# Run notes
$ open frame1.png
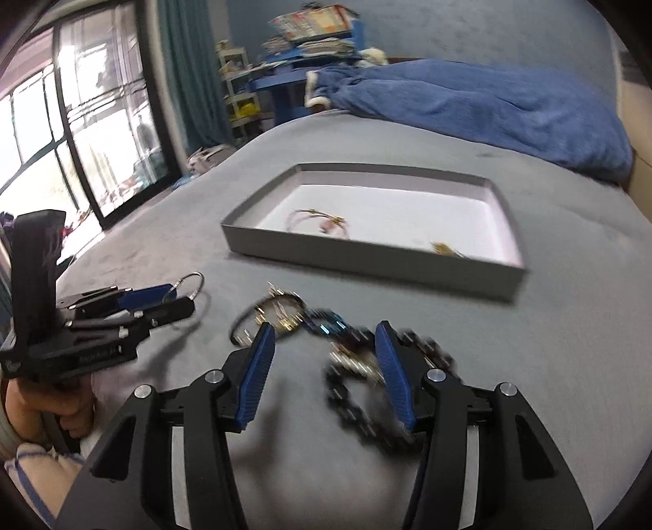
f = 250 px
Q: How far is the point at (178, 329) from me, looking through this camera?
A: around 0.19 meters
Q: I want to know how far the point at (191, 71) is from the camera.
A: around 1.27 meters
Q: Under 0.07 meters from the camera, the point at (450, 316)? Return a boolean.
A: false
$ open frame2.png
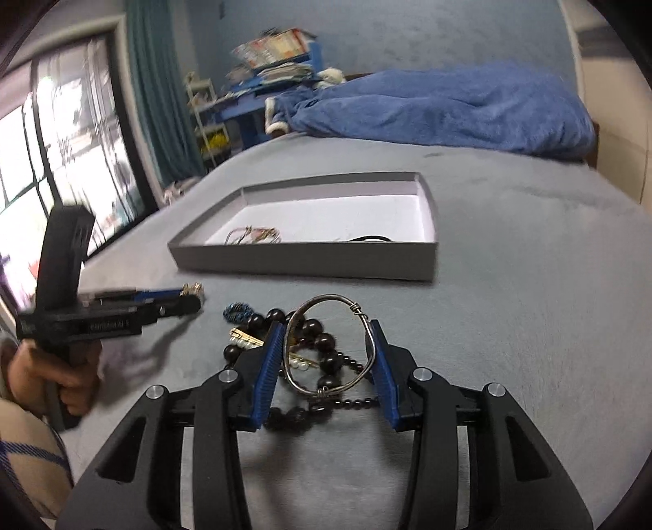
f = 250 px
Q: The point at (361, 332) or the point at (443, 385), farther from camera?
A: the point at (361, 332)
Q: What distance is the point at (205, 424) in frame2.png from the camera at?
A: around 0.05 meters
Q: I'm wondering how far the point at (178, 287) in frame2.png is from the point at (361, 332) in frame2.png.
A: around 0.21 meters
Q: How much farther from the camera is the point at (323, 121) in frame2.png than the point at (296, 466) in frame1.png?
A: 0.81 meters
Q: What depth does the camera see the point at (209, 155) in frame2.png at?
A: around 1.96 meters
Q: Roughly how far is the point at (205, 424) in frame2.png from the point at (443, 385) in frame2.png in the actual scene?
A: around 0.07 meters
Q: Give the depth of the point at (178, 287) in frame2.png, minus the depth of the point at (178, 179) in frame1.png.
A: -1.54 meters
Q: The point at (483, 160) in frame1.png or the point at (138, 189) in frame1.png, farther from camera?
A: the point at (138, 189) in frame1.png
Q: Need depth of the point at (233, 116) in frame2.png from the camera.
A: around 1.44 meters
